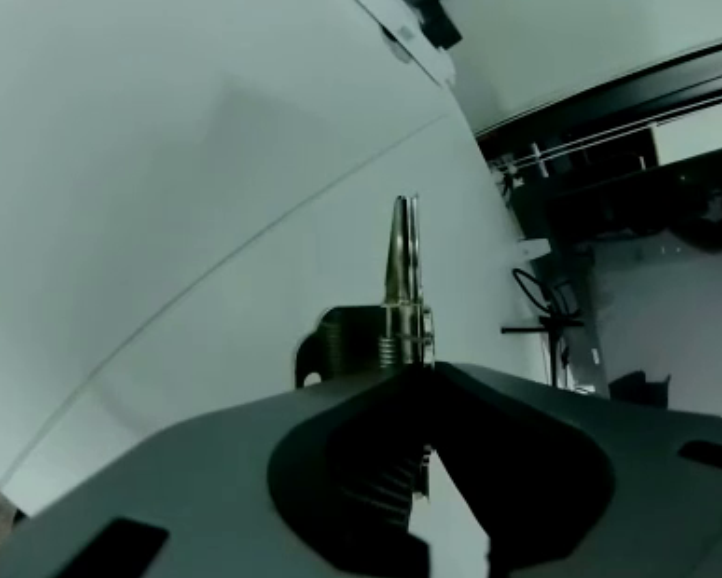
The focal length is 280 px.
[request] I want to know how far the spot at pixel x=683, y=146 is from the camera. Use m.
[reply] 0.326 m
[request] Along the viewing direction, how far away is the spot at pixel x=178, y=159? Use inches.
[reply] 4.9 in
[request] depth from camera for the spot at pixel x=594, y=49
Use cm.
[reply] 29.7 cm
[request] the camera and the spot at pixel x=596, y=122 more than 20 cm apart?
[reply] Yes
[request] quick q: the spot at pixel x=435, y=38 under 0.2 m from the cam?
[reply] No
